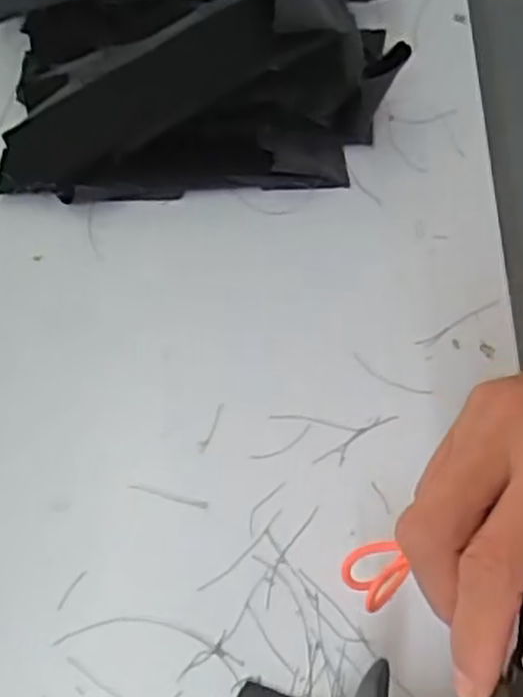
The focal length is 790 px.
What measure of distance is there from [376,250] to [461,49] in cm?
18.5

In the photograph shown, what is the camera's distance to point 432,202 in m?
0.47

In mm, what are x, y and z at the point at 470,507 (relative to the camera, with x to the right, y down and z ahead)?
(55, 42, 205)

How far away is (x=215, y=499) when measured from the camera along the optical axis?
367 millimetres

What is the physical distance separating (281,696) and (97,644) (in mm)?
80

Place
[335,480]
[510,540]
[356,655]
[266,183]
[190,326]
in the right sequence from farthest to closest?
[266,183] > [190,326] > [335,480] > [356,655] > [510,540]

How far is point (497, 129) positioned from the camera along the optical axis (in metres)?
1.48

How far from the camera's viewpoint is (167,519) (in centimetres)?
36.2

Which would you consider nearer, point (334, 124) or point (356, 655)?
point (356, 655)

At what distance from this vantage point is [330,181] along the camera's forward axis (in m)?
0.47

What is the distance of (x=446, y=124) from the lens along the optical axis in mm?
495

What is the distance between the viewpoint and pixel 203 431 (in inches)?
15.21

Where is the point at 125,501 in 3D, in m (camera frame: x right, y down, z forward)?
(-0.062, 0.071, 0.367)

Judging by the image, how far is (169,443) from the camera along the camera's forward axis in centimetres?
38.4

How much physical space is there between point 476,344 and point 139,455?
0.18 m

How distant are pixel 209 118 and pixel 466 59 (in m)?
0.19

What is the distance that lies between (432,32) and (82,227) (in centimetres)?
27.5

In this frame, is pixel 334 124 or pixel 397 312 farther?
pixel 334 124

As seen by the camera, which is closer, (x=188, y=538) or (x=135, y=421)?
(x=188, y=538)

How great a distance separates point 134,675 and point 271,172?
0.905 ft

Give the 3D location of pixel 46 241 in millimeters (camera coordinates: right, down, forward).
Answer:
(-118, -58, 450)

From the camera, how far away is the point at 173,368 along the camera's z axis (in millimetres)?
407

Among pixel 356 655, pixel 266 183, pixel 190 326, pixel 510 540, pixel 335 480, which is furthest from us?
pixel 266 183
